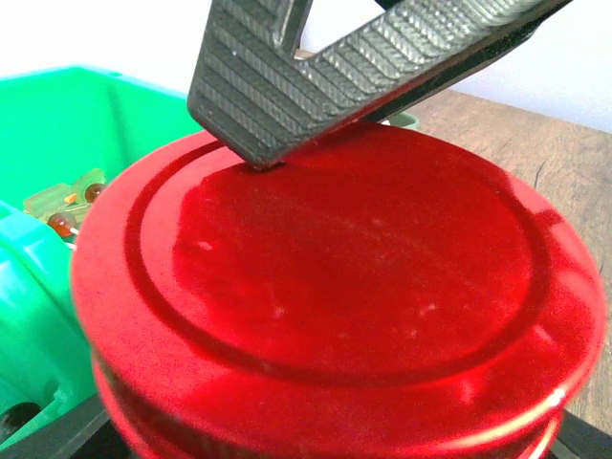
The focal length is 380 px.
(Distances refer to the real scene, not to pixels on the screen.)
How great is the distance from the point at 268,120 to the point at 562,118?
608mm

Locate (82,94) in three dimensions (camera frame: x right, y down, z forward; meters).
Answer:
(-0.137, -0.084, 0.224)

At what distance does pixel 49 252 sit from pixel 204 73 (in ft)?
0.259

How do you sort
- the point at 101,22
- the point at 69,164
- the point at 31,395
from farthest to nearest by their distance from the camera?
the point at 101,22 > the point at 69,164 > the point at 31,395

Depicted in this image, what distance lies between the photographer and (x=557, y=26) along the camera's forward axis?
480mm

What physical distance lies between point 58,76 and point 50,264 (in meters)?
0.164

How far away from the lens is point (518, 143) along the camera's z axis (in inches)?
16.05

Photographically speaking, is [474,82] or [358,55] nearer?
[358,55]

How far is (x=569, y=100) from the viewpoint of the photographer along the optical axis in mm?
508

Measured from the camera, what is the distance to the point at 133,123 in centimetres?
22.0

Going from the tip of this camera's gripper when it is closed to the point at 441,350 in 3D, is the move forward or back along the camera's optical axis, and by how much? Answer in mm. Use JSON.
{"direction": "back", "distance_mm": 53}

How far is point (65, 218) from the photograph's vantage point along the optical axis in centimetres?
20.9

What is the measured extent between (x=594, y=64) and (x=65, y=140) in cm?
59.5

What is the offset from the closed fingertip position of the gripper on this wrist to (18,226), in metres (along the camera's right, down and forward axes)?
(-0.080, -0.037, 0.006)

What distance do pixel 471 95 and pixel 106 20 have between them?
1.583ft

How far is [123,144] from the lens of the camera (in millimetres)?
234

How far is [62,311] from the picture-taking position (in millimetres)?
100

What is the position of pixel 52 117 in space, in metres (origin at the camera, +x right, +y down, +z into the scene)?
(-0.149, -0.067, 0.215)

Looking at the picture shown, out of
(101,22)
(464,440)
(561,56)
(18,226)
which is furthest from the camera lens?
(561,56)

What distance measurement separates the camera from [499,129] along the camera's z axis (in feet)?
1.435

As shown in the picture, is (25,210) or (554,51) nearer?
(25,210)

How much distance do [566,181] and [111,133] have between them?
38.1cm

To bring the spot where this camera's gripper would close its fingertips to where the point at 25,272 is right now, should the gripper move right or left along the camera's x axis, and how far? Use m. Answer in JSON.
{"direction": "left", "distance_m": 0.074}

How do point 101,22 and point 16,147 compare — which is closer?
point 16,147

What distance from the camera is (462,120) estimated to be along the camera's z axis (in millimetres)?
446

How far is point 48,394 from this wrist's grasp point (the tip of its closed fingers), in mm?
82

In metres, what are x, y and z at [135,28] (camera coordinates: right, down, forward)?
(-0.217, -0.255, 0.461)
